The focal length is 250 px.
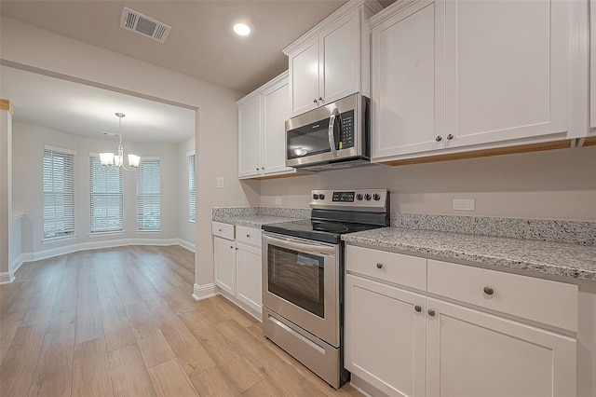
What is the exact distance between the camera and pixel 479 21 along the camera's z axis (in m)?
1.30

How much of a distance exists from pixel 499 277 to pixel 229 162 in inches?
112

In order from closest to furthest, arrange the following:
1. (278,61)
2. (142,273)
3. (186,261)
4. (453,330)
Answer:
(453,330), (278,61), (142,273), (186,261)

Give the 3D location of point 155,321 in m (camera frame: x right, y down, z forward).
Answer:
(-1.38, 1.19, 2.42)

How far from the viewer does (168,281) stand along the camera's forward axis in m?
3.59

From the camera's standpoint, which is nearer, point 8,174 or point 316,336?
point 316,336

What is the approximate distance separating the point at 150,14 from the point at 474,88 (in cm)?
230

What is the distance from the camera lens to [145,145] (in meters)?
6.33

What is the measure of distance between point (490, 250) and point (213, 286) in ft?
9.36

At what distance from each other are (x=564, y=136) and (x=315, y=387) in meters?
1.87

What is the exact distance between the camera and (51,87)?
3.15 m

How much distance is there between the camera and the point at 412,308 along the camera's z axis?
1.27 metres

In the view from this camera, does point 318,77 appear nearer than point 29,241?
Yes

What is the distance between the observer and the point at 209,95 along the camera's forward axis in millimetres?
3041

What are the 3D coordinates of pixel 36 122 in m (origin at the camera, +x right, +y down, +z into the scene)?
(-4.81, -1.40, 4.62)

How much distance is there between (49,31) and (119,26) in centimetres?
61

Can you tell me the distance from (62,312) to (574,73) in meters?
4.33

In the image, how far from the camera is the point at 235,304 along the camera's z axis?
2801 mm

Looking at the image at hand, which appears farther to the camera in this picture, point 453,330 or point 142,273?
point 142,273

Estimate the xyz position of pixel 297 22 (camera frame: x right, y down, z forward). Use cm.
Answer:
(0, -140, 200)

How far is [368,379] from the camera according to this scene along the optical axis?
1457 millimetres

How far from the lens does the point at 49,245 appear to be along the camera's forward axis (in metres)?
5.07

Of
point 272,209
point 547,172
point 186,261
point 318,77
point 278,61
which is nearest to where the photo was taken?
point 547,172
